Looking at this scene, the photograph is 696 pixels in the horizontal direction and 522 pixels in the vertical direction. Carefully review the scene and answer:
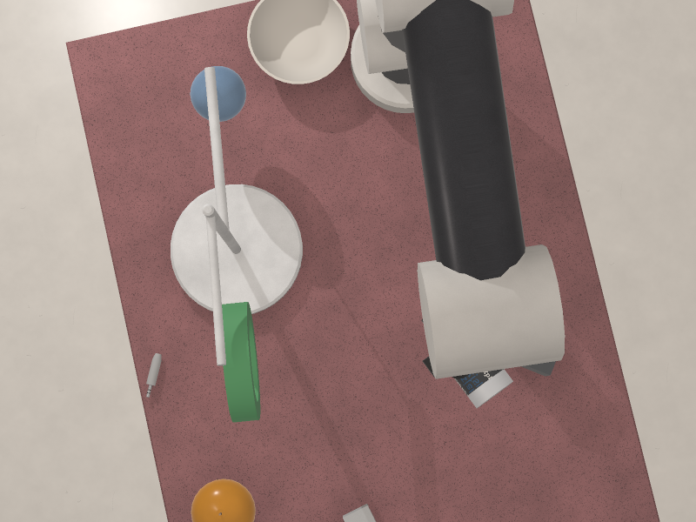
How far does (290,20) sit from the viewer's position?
1574 mm

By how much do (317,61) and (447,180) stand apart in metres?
0.532

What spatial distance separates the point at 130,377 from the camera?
86.99 inches

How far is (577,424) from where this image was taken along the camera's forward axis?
1.530 metres

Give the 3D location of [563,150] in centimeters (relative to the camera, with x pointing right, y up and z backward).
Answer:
(24.3, 12.5, -156.2)

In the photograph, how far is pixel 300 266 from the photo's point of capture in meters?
1.544

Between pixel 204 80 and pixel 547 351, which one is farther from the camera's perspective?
pixel 204 80

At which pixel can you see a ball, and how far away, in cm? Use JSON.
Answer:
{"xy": [224, 91], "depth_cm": 146.0}

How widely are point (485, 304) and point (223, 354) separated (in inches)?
10.43

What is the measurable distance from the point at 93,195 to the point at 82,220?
4.5 centimetres

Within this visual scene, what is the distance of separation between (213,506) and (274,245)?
0.293 metres

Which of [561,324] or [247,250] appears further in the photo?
[247,250]

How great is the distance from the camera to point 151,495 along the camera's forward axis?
2.190 m

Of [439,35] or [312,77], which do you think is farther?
[312,77]

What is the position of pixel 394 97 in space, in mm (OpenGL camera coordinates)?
(52, 182, -1533)

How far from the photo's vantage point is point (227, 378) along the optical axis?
4.028ft

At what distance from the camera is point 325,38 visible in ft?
5.155

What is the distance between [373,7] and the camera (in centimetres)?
136.8
